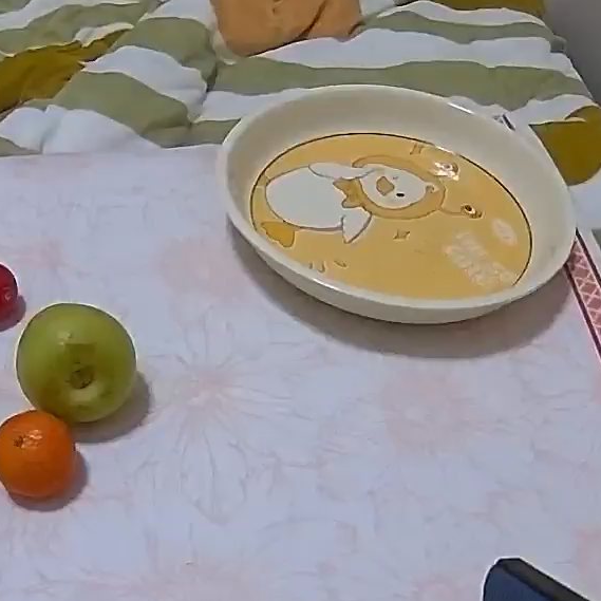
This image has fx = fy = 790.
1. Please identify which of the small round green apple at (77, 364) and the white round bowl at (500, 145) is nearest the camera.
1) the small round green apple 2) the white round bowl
1
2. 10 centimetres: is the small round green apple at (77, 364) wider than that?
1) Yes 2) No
2
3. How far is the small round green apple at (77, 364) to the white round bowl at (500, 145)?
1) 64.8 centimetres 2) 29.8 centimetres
2
